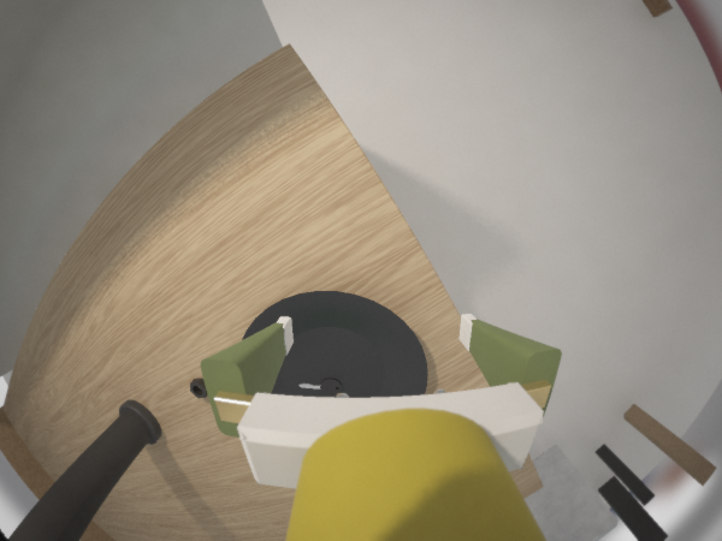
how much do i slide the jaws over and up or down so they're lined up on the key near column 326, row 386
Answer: Aiming the tool tip at the key near column 326, row 386 without moving forward requires 2.1 inches left and 5.3 inches down.
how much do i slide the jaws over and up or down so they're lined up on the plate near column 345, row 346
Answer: Aiming the tool tip at the plate near column 345, row 346 without moving forward requires 1.1 inches left and 3.1 inches down.
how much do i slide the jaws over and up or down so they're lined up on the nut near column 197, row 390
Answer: Aiming the tool tip at the nut near column 197, row 390 without moving forward requires 9.6 inches left and 6.4 inches down.
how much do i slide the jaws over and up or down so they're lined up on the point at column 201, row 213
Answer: Aiming the tool tip at the point at column 201, row 213 without moving forward requires 7.9 inches left and 3.1 inches up.
